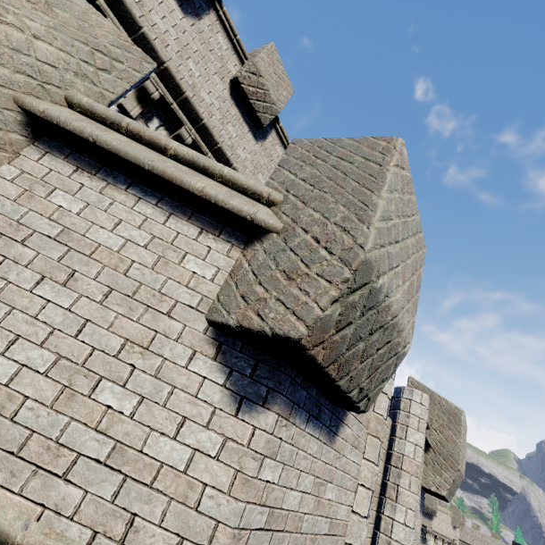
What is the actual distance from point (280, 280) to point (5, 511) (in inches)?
70.4

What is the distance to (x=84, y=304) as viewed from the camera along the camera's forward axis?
1.84 metres

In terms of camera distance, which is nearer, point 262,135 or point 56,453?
point 56,453

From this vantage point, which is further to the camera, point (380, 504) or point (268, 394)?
point (380, 504)

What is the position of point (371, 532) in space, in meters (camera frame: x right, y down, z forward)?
(1.64, 4.31, 4.88)

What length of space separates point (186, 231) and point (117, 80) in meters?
1.82

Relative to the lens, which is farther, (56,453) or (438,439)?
(438,439)

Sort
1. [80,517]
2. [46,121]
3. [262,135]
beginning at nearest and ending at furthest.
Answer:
[80,517]
[46,121]
[262,135]

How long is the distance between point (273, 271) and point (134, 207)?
122 cm

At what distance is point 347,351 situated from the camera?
6.12ft

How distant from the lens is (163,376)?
5.83ft

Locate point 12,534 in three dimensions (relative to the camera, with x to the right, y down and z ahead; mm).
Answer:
(-1214, 1224, 1343)

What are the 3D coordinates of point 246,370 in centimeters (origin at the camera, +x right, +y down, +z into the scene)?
(-17, 65, 191)

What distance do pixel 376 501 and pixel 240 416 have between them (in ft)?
16.2

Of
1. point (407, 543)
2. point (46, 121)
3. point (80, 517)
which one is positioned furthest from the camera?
point (407, 543)

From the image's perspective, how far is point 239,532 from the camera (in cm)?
161

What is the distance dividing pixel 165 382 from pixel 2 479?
33.3 inches

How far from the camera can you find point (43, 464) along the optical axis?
4.87 feet

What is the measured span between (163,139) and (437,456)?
7.90 m

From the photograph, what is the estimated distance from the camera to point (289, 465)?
6.56ft

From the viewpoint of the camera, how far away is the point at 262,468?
1.75 m

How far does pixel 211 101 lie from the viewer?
21.5 feet

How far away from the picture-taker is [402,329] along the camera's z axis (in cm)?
228
